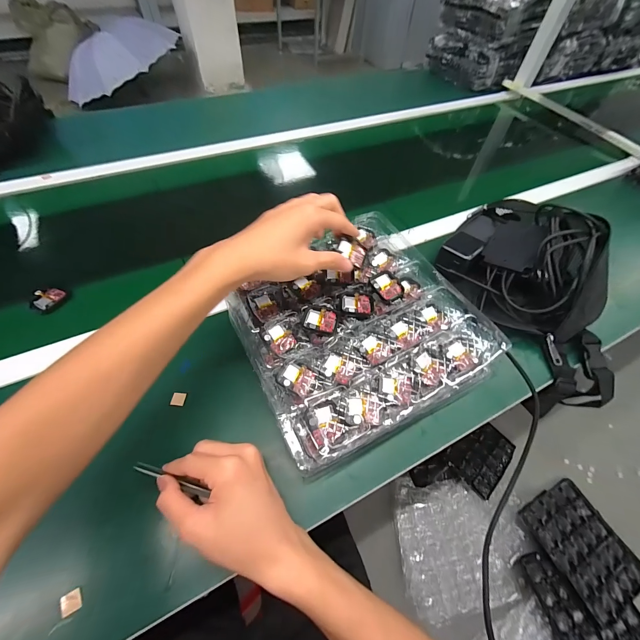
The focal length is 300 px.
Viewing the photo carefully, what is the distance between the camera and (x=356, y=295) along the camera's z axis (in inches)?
15.31

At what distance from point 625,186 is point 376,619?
41.29 inches

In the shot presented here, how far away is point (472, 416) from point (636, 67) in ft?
6.22

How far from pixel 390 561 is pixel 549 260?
884 mm

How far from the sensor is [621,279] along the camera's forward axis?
821 millimetres

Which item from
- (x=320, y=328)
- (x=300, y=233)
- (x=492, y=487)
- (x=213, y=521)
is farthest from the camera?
(x=492, y=487)

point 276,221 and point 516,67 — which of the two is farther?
point 516,67

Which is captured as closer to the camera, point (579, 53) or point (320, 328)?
point (320, 328)

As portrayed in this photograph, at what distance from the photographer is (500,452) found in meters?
1.00

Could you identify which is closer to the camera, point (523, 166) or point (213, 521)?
point (213, 521)

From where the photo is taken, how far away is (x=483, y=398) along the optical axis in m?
0.40

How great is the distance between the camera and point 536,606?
774 millimetres

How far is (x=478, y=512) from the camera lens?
0.89 meters

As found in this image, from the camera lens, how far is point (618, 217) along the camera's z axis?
2.556 ft

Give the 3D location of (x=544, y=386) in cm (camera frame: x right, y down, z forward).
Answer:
(30.6, 9.1, 40.6)

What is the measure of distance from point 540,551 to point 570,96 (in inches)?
65.33

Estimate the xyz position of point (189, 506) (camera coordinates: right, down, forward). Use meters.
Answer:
(-0.113, 0.162, 0.259)

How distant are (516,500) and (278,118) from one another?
1.65m

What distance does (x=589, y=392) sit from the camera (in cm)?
41.6

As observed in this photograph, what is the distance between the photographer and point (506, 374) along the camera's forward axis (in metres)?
0.42

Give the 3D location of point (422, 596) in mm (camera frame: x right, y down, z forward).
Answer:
(271, 734, 791)

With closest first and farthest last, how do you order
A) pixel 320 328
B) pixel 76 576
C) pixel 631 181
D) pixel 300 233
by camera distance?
pixel 300 233 < pixel 320 328 < pixel 76 576 < pixel 631 181

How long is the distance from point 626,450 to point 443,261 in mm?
1133
